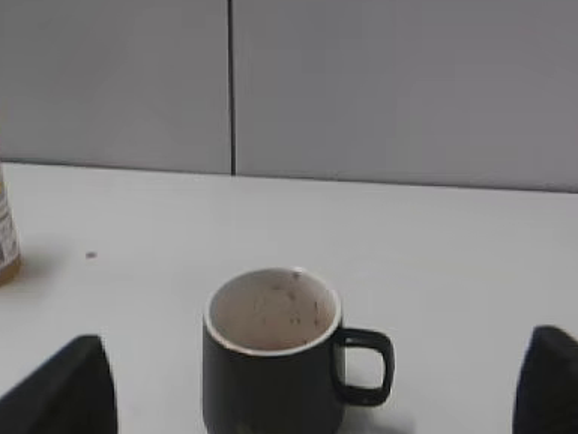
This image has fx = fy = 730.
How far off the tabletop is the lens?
approximately 36.1 centimetres
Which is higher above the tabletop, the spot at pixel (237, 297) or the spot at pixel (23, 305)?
the spot at pixel (237, 297)
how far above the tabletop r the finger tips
approximately 27.1 centimetres
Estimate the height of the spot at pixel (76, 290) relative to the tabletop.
approximately 0.0 centimetres
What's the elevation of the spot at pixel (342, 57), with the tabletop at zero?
approximately 12.2 centimetres
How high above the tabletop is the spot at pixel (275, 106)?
approximately 7.2 centimetres
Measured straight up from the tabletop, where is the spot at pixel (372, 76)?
approximately 10.6 centimetres
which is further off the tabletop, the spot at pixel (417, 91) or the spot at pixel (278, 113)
the spot at pixel (417, 91)
